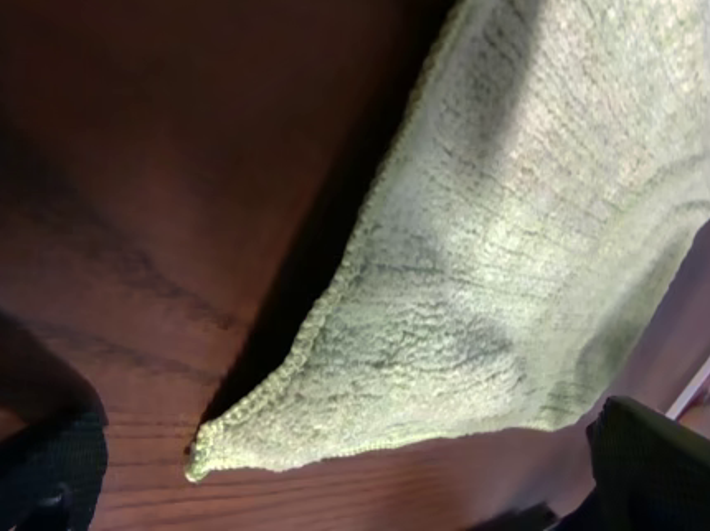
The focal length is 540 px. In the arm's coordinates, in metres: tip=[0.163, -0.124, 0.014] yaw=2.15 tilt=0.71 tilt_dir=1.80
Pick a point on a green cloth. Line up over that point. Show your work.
Green cloth: pixel (628, 53)
Going straight down, the gripper lands at: (281, 367)
Offset right in the picture ≈ 0.126 m
Offset up in the picture ≈ 0.031 m
Picture right, in the arm's axes = (cos(yaw), sin(yaw)) = (cos(2.15), sin(2.15)) = (-0.547, 0.837)
Picture up, in the arm's axes = (-sin(yaw), cos(yaw)) = (-0.837, -0.547)
Move = offset right * picture right + offset up * picture up = 0.126 * (-0.547, 0.837) + 0.031 * (-0.837, -0.547) = (-0.095, 0.089) m
Goal = tip + move = (0.163, -0.124) + (-0.095, 0.089) = (0.068, -0.035) m
Length of the move = sqrt((-0.095)^2 + 0.089^2) = 0.130 m
Lined up before moving (within 0.02 m)? 0.130 >= 0.02, so no
